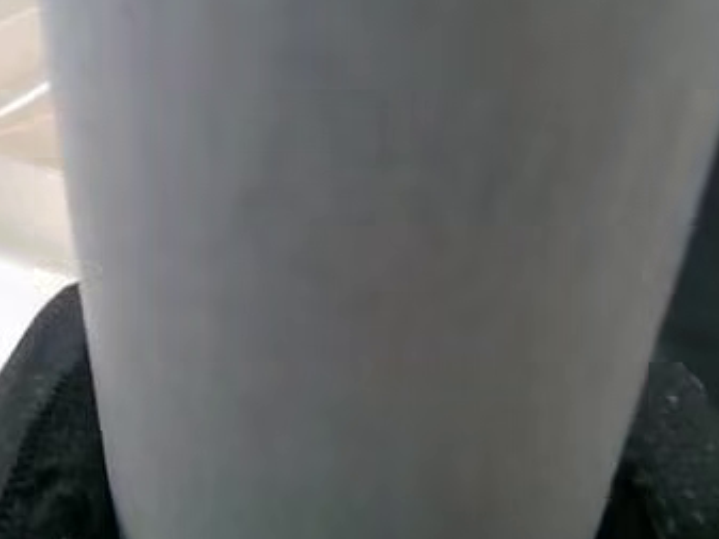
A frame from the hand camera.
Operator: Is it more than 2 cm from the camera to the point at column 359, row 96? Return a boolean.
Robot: True
